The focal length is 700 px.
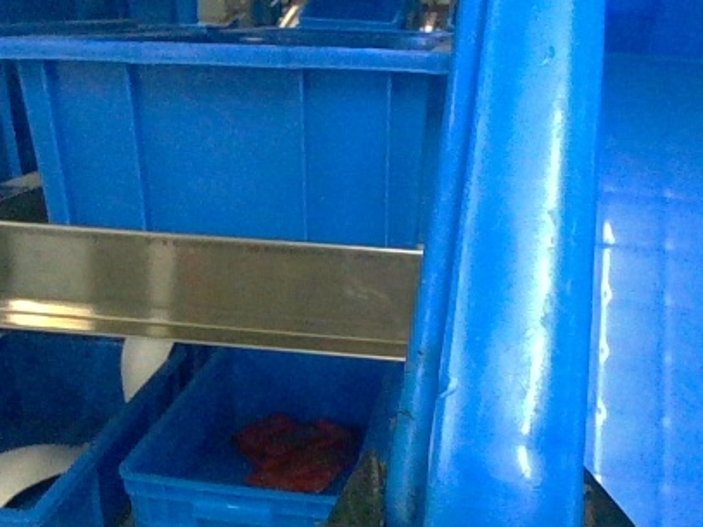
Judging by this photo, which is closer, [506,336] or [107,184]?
[506,336]

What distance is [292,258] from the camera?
21.99 inches

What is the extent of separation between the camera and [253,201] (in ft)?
1.841

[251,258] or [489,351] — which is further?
[251,258]

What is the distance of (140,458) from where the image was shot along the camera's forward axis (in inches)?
40.38

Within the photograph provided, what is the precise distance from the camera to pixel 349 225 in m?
0.550

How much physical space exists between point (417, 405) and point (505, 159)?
33mm

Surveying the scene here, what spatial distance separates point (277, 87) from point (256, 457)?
2.851ft

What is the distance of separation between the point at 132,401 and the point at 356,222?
74.2cm

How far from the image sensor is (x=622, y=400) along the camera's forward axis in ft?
0.729

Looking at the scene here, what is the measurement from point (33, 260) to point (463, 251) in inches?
23.11

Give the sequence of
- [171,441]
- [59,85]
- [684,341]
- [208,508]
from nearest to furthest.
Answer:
[684,341], [59,85], [208,508], [171,441]

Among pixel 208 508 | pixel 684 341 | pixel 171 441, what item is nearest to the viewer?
pixel 684 341

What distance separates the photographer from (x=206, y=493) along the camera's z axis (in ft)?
3.075

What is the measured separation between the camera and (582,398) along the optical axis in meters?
0.072

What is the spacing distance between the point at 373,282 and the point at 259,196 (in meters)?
0.111

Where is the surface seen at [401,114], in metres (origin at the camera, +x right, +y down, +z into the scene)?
(0.037, -0.106, 0.509)

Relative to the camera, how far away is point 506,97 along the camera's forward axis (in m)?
0.092

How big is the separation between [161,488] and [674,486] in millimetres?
859

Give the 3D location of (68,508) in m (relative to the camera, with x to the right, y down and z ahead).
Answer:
(-0.384, 0.335, 0.959)

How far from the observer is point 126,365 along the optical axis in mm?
1254

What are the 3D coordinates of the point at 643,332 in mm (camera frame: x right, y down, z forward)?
(100, 24, 232)

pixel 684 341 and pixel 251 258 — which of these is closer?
pixel 684 341
